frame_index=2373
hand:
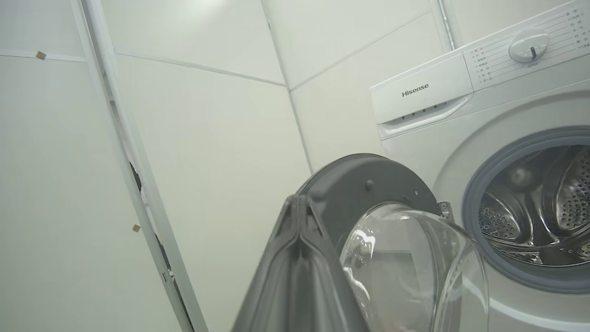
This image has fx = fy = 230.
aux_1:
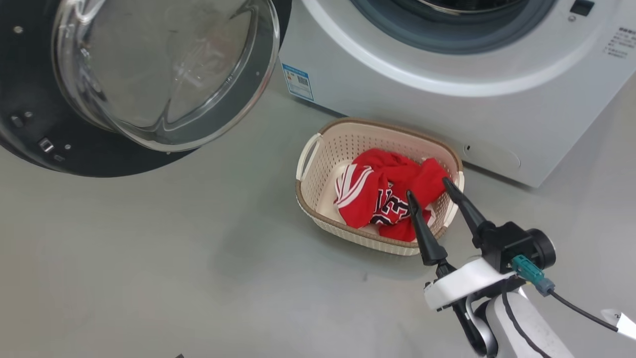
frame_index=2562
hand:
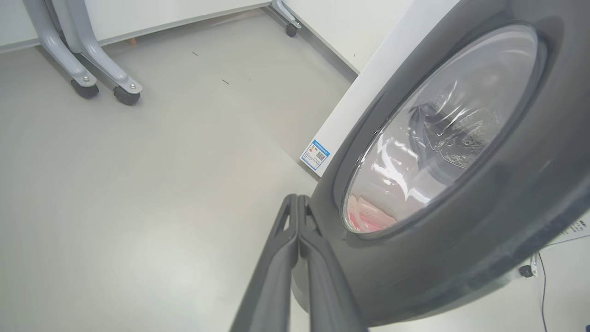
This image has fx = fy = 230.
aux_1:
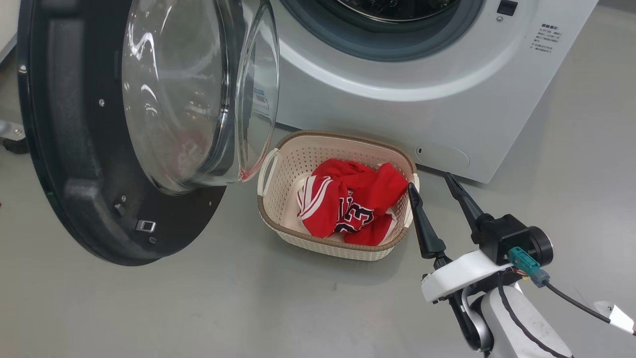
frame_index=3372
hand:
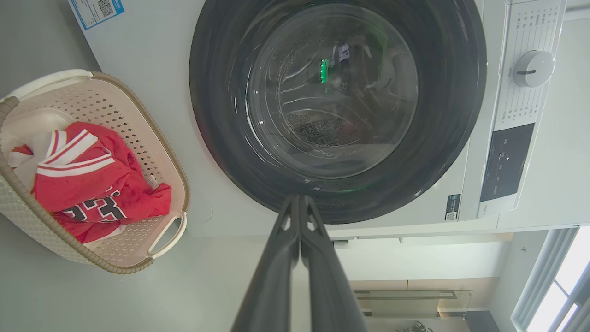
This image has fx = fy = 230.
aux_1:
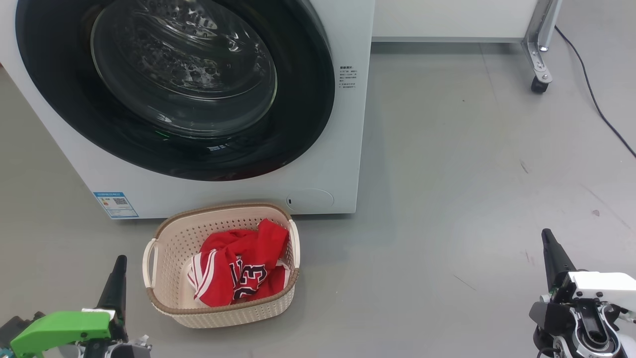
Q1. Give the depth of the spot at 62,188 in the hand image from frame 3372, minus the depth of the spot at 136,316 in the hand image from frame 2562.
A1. -13 centimeters

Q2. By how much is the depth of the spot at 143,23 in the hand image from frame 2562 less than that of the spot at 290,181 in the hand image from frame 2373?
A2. 48 centimeters

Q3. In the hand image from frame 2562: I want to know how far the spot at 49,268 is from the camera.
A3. 38 centimeters

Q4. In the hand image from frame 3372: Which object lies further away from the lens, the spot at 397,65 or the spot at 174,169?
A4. the spot at 174,169

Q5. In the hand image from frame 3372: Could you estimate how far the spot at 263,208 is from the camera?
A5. 53 centimeters

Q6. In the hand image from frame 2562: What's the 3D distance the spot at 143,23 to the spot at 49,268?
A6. 76 centimeters

